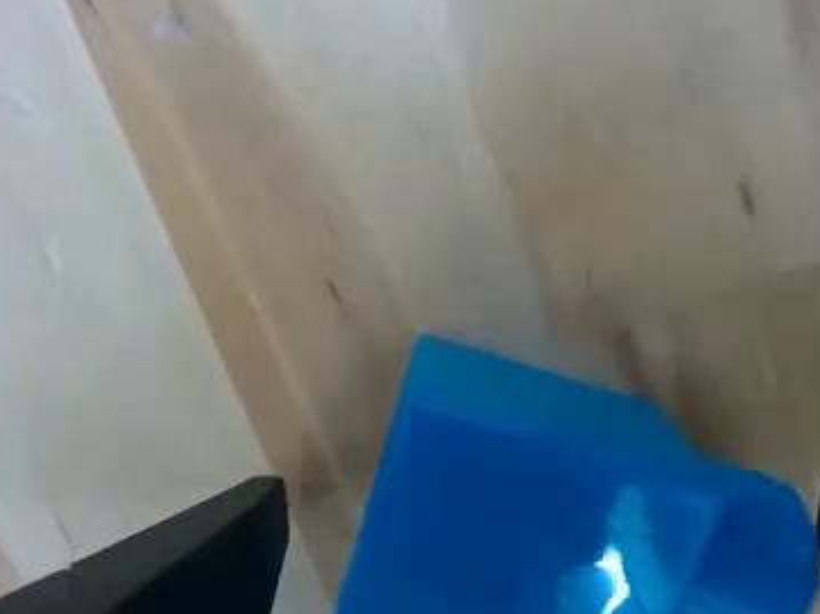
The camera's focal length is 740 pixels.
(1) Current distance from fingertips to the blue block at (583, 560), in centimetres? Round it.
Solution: 2
